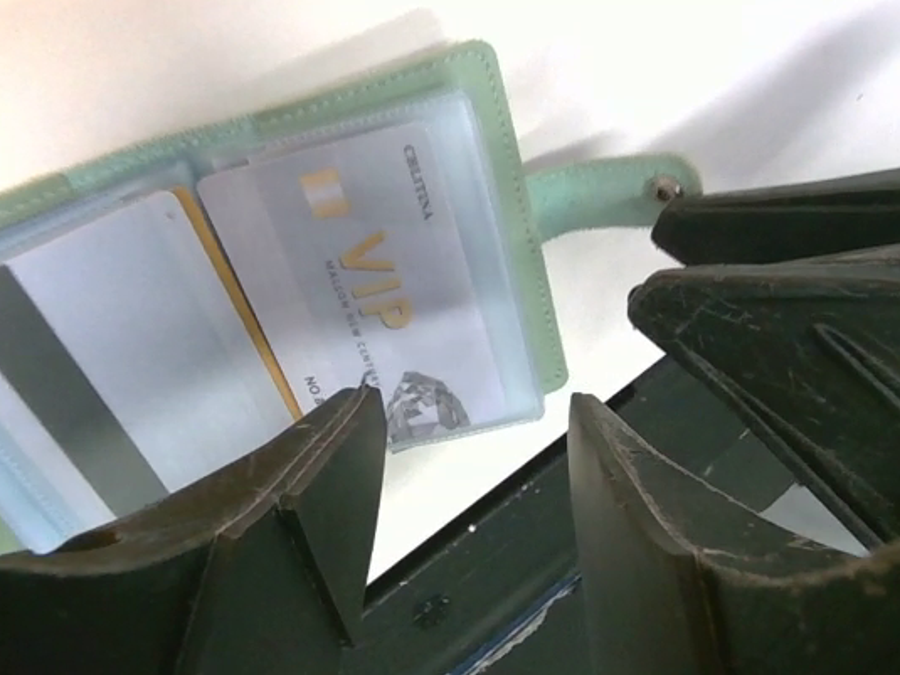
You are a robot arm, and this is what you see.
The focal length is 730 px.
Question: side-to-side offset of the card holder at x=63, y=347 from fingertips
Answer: Left by 3.6 in.

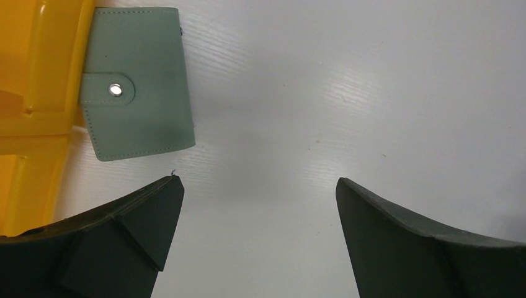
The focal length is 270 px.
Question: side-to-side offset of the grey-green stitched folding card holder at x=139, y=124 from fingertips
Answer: Left by 3.6 in.

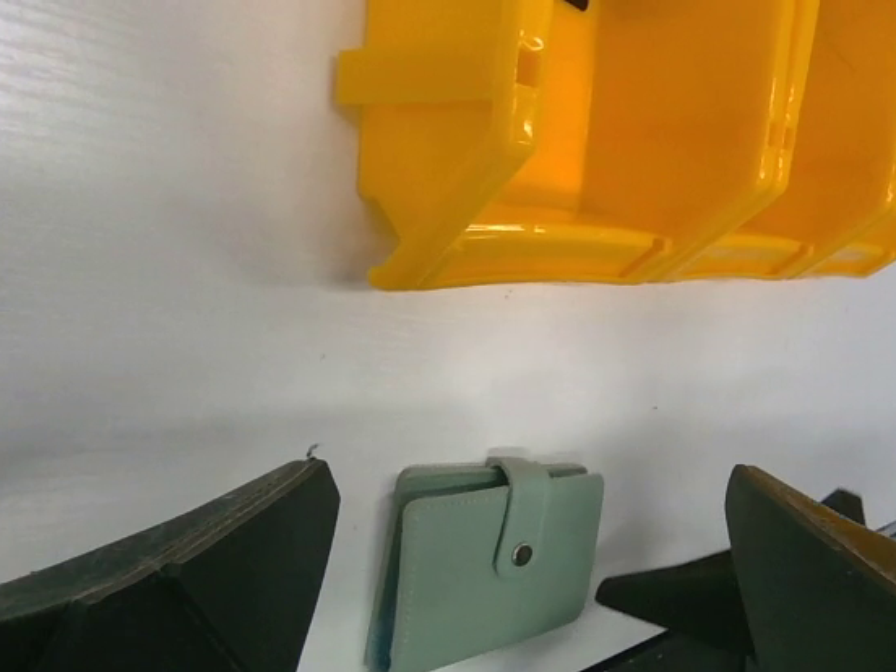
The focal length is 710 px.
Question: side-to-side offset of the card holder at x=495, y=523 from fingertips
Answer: Left by 0.7 in.

